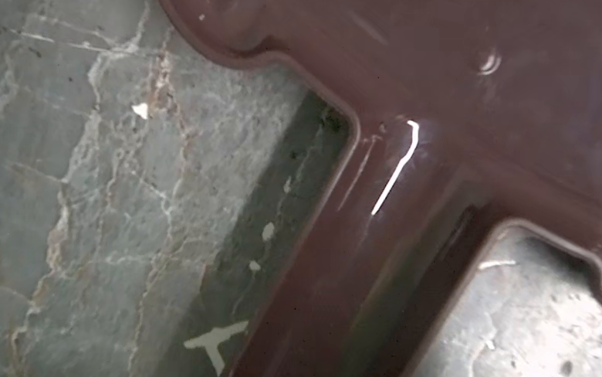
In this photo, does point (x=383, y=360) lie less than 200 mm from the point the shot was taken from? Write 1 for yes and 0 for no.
1
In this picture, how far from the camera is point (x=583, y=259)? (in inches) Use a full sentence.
The distance from the camera to point (x=583, y=259) is 4.1 in.
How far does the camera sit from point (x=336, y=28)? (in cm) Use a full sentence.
The z-distance from the camera to point (x=336, y=28) is 10.1 cm.
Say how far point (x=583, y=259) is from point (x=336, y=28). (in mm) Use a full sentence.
Measured in 3D, the distance from point (x=583, y=259) to point (x=336, y=28) is 66 mm.
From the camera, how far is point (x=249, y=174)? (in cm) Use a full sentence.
From the viewpoint of this photo, point (x=249, y=174) is 10.7 cm away.
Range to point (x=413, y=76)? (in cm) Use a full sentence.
Along the camera's viewing axis, point (x=413, y=76) is 10.1 cm out.
